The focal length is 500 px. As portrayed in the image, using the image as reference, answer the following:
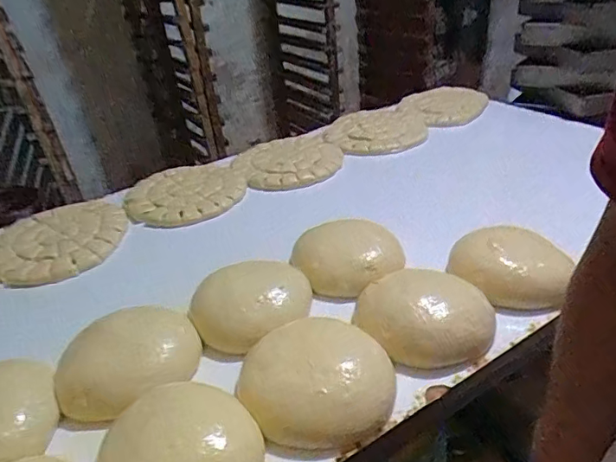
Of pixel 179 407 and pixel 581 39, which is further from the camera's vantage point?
pixel 581 39

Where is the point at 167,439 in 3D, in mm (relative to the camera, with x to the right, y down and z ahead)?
(-166, 246, 583)

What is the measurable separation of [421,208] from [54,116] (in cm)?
132.1

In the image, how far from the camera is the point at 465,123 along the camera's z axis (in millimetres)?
1514

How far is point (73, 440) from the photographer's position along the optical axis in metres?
0.664

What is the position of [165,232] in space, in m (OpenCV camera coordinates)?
(-0.327, 0.003, 1.137)

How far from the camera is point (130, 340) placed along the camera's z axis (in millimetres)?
728

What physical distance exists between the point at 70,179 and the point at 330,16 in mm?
1298

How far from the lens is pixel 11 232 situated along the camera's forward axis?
3.679 ft

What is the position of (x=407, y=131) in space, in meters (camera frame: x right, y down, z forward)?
(0.287, -0.287, 1.420)

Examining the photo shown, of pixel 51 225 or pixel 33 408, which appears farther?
pixel 51 225

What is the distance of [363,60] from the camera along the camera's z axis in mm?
2380

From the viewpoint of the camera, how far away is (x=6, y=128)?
1.752 metres

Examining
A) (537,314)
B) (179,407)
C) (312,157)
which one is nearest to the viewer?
(179,407)

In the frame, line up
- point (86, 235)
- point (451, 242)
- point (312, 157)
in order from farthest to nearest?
point (451, 242) > point (312, 157) > point (86, 235)

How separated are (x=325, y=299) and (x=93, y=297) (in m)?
0.578

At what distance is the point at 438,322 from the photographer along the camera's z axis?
0.725 meters

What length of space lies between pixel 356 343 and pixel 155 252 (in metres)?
0.629

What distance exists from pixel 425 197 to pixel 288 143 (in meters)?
0.452

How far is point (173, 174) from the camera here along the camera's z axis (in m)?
1.306

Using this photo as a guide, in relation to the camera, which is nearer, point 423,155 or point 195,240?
point 195,240

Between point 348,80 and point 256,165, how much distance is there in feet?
4.107

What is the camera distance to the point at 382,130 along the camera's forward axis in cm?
142.4
